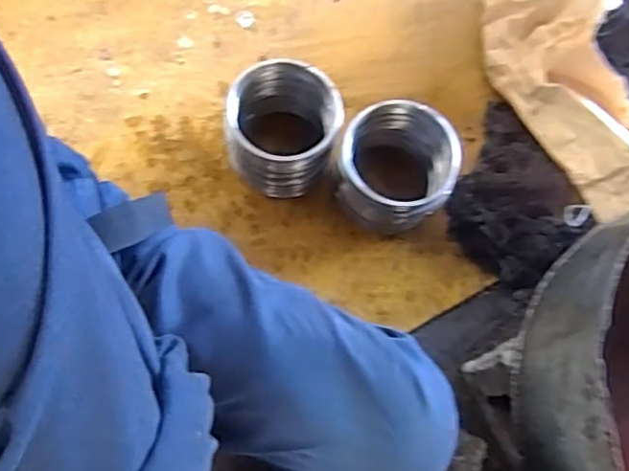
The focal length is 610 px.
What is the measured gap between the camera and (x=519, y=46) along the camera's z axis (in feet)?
3.225

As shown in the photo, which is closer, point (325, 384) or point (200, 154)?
point (325, 384)

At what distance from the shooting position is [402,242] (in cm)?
95.4

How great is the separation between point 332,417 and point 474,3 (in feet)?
2.846

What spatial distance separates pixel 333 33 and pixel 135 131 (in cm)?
37.8

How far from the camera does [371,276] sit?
0.931m

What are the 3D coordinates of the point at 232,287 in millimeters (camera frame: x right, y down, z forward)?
(-63, 40, 466)

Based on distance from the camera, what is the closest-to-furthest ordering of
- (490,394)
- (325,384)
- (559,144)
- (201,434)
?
(201,434) → (325,384) → (490,394) → (559,144)

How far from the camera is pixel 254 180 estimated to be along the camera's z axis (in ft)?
3.029

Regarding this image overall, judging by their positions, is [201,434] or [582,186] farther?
[582,186]

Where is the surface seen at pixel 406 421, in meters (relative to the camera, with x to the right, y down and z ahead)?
(0.061, 0.125, 0.408)

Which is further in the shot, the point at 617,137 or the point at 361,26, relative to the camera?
the point at 361,26

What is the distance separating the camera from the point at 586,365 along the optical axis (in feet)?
1.829

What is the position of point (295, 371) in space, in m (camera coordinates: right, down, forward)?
(-0.013, 0.096, 0.426)

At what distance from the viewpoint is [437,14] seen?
1061 mm

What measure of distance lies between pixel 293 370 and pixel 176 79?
73.1 cm

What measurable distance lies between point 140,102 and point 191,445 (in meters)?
0.821

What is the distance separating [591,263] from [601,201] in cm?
27.5

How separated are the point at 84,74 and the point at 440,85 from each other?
59.8 centimetres

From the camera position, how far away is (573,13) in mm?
914

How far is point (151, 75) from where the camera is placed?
1.021 m

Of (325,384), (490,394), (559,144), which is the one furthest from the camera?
(559,144)

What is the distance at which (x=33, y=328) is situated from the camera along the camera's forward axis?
21.6 cm
